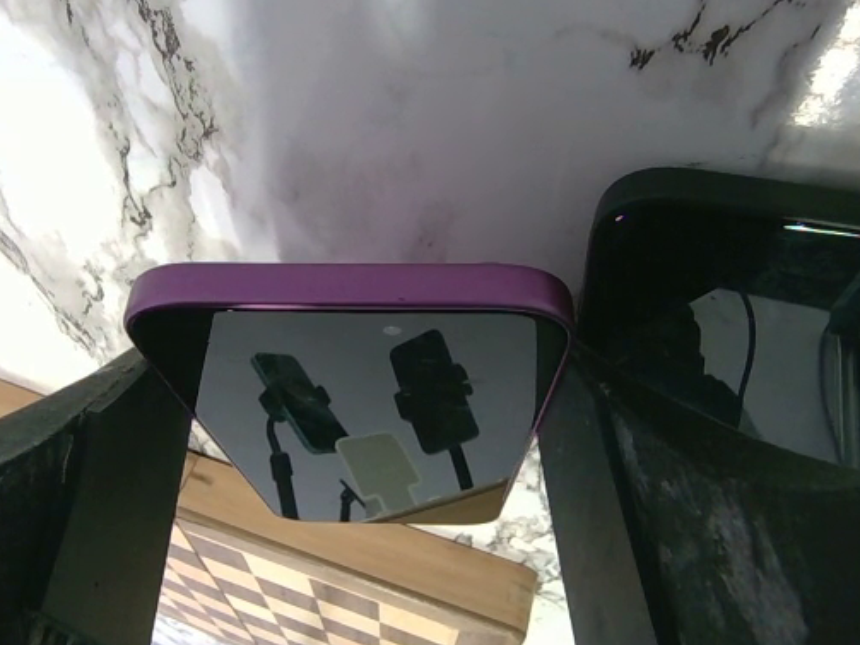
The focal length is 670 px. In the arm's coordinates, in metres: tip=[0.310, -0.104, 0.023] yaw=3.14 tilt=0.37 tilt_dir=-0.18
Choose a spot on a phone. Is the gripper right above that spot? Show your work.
Phone: at (305, 401)
Where the gripper would land: (366, 335)
Offset right in the image ≈ -0.003 m
Offset up in the image ≈ 0.006 m (as if seen from straight overhead; perspective puts the point's pixel below the landing spot)
Image right, in the arm's axes = (cos(yaw), sin(yaw)) = (cos(3.14), sin(3.14)) = (-1.000, 0.002)
Image up, in the arm's axes = (-sin(yaw), cos(yaw)) = (-0.002, -1.000)
Move = offset right × image right + offset up × image up = -0.003 × (-1.000, 0.002) + 0.006 × (-0.002, -1.000) = (0.003, -0.006) m
Target = tip + move = (0.310, -0.104) + (0.003, -0.006) = (0.313, -0.110) m
Distance to move = √(0.003² + (-0.006)²) = 0.007 m
Lined up (within 0.02 m)? 0.007 < 0.02, so yes
